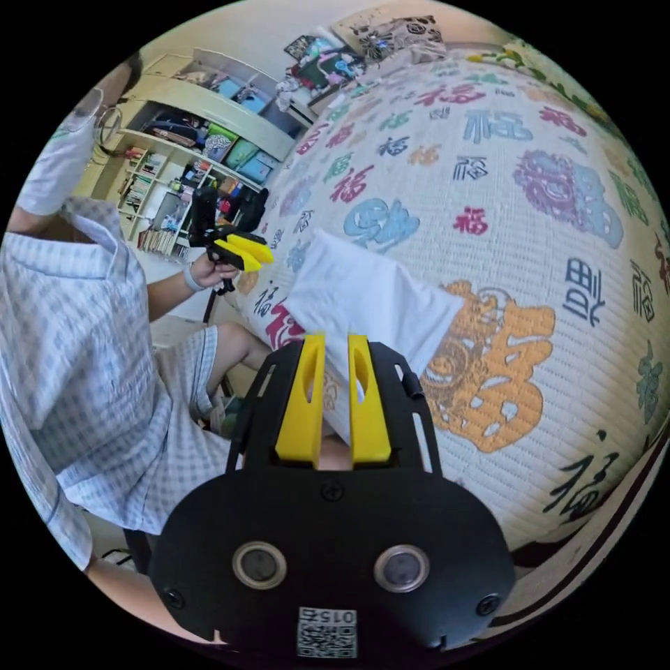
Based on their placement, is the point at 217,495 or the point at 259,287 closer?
the point at 217,495

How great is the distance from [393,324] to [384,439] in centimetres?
22.5

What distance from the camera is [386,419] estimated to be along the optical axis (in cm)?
7.0

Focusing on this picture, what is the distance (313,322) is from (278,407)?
304 mm

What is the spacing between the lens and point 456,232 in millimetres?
221

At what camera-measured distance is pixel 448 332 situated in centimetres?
22.0

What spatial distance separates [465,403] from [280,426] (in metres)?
0.215

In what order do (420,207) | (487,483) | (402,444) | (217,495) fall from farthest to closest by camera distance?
(420,207) > (487,483) > (402,444) > (217,495)

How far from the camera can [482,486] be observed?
15.4cm

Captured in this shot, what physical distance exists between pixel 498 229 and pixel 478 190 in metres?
0.080

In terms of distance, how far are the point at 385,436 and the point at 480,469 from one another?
21.2 cm

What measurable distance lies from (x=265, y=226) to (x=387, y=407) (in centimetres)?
84.0

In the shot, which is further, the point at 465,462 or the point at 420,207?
the point at 420,207

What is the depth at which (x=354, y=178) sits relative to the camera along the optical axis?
38.0 centimetres

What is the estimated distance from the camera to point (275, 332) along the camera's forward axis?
472mm

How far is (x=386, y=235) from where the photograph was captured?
29.9cm

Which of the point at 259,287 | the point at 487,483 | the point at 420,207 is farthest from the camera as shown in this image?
the point at 259,287

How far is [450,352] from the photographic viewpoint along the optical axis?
216 mm

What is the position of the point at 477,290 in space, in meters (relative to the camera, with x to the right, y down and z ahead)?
(0.173, -0.062, 0.200)

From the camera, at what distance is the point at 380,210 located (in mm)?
316

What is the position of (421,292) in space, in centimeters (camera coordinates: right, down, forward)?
(11.7, -6.7, 25.0)

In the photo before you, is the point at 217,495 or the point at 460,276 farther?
the point at 460,276

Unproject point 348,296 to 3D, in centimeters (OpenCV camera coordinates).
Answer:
(2.0, -7.7, 32.7)
